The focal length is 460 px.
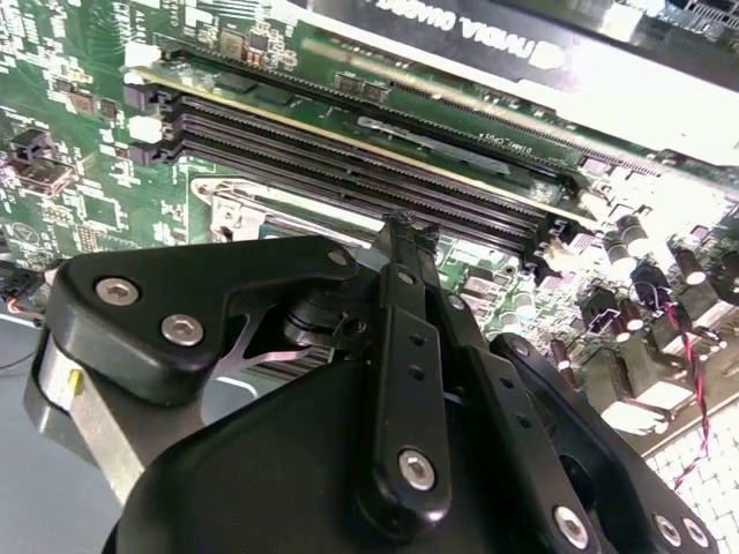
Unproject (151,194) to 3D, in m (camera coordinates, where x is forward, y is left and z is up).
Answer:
(0.185, 0.088, 0.033)

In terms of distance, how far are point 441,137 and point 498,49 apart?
78 mm

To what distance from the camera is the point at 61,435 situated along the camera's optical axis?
0.080 meters

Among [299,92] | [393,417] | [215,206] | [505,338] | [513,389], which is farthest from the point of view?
[215,206]

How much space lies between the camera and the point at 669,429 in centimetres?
18.8

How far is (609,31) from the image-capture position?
0.227ft

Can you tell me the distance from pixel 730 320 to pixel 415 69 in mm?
163

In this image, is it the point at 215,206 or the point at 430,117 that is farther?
the point at 215,206

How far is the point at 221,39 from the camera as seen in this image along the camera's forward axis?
141 mm

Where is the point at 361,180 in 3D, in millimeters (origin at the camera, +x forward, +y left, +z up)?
(163, 2, 33)

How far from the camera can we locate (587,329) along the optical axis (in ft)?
0.610

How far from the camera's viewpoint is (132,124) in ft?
0.469

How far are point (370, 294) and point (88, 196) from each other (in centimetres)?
14.6

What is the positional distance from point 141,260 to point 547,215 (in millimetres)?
130

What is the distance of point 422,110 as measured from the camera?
0.147 metres

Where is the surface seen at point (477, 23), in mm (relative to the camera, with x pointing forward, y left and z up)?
(67, -16, 37)

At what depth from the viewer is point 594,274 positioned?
181mm

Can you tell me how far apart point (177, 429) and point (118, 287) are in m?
0.024

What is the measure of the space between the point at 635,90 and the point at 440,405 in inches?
2.30

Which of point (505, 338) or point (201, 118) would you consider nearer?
point (505, 338)

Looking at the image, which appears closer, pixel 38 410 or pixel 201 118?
pixel 38 410

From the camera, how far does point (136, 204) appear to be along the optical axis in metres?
0.190

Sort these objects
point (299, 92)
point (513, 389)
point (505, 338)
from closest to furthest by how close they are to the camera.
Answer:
point (513, 389)
point (505, 338)
point (299, 92)
